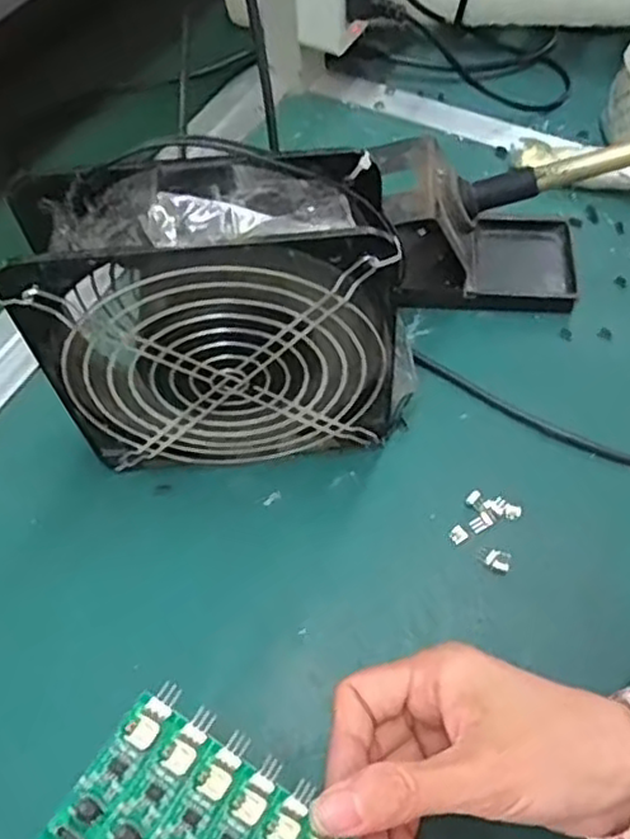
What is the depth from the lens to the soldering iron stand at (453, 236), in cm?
43.2
